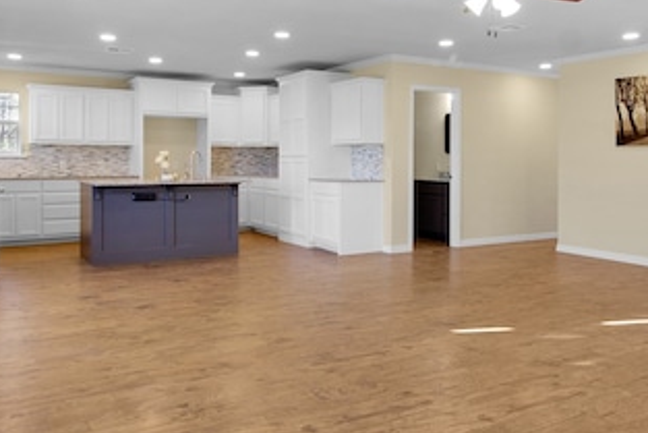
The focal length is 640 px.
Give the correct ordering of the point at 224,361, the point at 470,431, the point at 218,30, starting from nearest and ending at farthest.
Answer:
the point at 470,431 < the point at 224,361 < the point at 218,30

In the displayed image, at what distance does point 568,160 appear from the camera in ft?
26.6

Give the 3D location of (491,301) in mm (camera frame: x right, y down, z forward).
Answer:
(1449, 720, 5469)

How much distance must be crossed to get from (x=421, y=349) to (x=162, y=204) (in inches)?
173

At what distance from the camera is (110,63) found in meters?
8.89

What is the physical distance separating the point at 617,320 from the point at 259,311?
2.77 metres

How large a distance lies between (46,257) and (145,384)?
514cm

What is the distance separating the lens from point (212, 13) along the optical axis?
5.86 meters

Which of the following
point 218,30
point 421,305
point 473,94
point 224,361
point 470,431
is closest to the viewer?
point 470,431

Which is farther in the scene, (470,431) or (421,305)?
(421,305)

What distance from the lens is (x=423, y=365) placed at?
3801 mm

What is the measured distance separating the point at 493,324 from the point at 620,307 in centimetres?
130

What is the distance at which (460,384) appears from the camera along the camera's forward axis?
3489 millimetres

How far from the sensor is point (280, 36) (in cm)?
686

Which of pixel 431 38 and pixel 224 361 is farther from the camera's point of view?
pixel 431 38

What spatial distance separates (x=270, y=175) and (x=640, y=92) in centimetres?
642

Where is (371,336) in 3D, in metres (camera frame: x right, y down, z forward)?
(0.34, 0.82, 4.44)

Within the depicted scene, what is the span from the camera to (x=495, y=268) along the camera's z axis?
709 centimetres

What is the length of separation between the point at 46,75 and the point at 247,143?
10.5 ft

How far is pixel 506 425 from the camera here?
2.96 m

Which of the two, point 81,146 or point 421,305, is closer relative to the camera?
point 421,305

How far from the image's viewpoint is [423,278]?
655 cm

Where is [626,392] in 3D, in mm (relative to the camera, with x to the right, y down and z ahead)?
(1595, 919, 3348)
